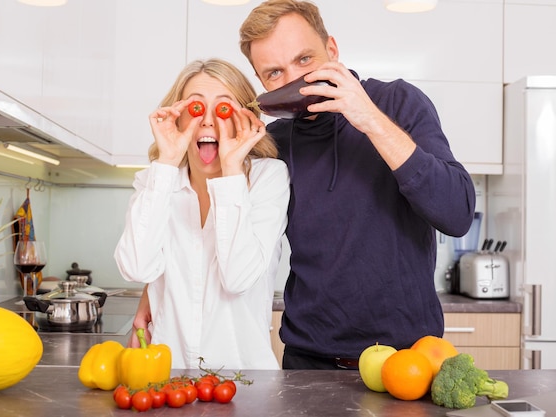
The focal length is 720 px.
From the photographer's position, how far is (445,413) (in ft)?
3.84

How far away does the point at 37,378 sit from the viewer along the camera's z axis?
56.4 inches

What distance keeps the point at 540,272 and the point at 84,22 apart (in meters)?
2.31

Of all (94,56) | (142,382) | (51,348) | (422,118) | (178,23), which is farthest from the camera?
(178,23)

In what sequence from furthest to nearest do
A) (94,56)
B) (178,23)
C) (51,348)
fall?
1. (178,23)
2. (94,56)
3. (51,348)

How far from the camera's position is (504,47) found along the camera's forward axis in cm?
368

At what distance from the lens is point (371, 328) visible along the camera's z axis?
66.9 inches

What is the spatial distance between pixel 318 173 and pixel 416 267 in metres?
0.34

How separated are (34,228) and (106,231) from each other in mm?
488

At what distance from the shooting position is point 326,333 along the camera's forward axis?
1719 millimetres

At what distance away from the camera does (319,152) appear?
1837 millimetres

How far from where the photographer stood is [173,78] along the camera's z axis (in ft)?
11.8

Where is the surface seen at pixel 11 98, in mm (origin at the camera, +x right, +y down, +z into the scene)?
(-668, -276, 1805)

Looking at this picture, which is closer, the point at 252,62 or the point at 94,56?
the point at 252,62

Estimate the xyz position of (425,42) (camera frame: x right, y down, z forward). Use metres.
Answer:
(0.76, -0.85, 3.67)

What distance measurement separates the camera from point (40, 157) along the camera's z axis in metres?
3.15

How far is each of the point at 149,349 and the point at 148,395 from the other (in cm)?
11

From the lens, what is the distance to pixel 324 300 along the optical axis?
1.72 m

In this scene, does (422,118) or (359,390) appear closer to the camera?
(359,390)

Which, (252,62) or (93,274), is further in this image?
(93,274)

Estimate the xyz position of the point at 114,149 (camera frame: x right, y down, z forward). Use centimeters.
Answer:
(-82, -30, 361)

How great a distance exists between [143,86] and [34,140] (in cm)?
123

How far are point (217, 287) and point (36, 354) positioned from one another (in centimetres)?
49
